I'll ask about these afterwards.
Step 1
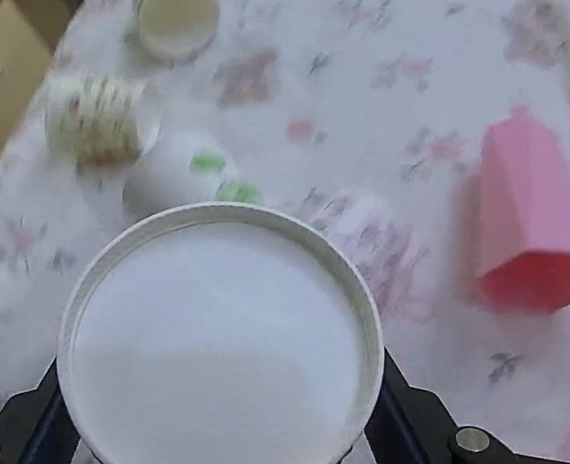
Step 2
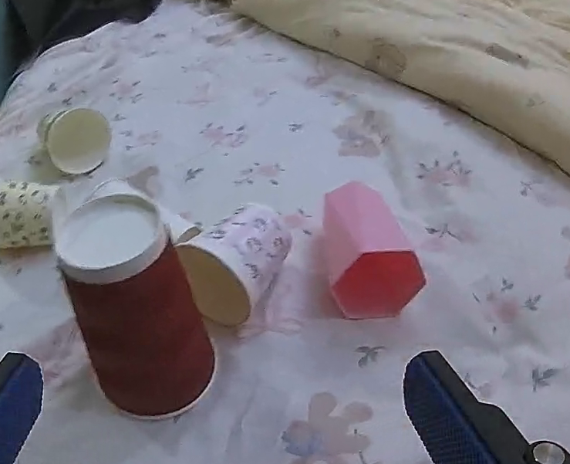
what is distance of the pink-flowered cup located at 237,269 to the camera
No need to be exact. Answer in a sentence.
Seen from the camera, the pink-flowered cup located at 237,269 lies at a depth of 296 mm.
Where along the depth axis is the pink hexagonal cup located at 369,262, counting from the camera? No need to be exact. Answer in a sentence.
Looking through the camera, the pink hexagonal cup located at 369,262 is about 301 mm away.
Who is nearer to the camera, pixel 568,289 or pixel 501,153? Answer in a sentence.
Of the two, pixel 568,289 and pixel 501,153, the one nearest the camera is pixel 568,289.
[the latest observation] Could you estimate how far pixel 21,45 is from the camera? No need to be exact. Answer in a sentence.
From where the picture was taken, pixel 21,45 is about 628 mm away.
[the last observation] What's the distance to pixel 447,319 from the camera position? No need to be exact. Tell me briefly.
The range from the camera to pixel 447,319 is 323 mm.
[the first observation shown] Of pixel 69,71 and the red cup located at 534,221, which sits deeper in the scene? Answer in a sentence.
In terms of distance to the camera, between pixel 69,71 and the red cup located at 534,221 the larger belongs to pixel 69,71.
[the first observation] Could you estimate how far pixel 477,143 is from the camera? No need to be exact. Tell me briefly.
Measured from the camera, pixel 477,143 is 290 mm away.
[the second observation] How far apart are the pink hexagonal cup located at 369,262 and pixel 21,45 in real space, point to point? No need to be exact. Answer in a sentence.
The distance from the pink hexagonal cup located at 369,262 to pixel 21,45 is 650 mm.
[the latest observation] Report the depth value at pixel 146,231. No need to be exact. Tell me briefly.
The depth of pixel 146,231 is 229 mm.
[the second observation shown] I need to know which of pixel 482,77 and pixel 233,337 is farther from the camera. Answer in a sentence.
Between pixel 482,77 and pixel 233,337, the greater distance from the camera belongs to pixel 482,77.
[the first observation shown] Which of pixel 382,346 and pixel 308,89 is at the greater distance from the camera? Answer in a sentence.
Checking pixel 382,346 against pixel 308,89, the farther from the camera turns out to be pixel 308,89.
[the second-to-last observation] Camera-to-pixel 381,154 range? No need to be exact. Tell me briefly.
Pixel 381,154 sits 300 mm from the camera.
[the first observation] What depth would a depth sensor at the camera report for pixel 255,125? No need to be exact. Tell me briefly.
The range from the camera to pixel 255,125 is 333 mm.
